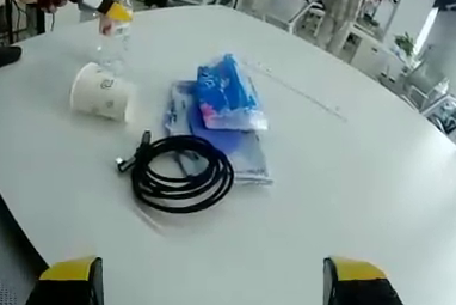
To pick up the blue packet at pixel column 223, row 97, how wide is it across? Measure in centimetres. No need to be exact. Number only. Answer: 9
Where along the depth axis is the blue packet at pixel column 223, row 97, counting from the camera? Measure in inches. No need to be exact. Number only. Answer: 14
